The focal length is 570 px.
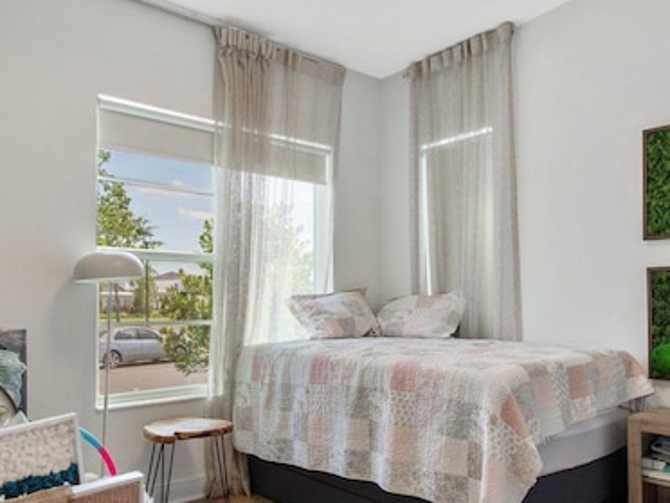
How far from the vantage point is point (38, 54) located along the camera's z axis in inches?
106

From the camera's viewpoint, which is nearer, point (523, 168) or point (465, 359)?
point (465, 359)

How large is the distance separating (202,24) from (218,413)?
2242 mm

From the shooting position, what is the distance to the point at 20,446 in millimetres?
1699

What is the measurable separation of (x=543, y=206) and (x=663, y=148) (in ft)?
2.19

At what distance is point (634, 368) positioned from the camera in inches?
110

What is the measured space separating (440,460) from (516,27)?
2672 mm

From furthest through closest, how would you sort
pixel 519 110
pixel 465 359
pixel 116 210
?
pixel 519 110 > pixel 116 210 > pixel 465 359

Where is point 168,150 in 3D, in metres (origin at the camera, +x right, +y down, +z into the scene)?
(-0.95, -0.57, 3.19)

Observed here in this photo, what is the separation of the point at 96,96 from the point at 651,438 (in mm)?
3061

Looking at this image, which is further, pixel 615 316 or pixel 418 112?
pixel 418 112

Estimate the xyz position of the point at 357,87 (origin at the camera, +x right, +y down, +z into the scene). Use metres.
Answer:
(0.15, -1.18, 4.23)

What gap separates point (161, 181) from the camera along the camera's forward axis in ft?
10.4

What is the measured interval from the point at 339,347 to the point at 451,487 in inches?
40.0

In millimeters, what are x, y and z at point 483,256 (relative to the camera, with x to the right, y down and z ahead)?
(912, 43, 3626)

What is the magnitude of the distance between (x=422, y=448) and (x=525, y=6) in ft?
8.32

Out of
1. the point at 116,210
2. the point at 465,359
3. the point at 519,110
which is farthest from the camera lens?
the point at 519,110

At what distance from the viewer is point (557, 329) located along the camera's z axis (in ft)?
10.7

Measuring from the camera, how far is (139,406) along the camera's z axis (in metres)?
2.90

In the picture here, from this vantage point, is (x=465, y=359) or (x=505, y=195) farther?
(x=505, y=195)

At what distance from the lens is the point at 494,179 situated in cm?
358

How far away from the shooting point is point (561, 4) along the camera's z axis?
3.38 m

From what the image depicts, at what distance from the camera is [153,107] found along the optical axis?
3100 millimetres
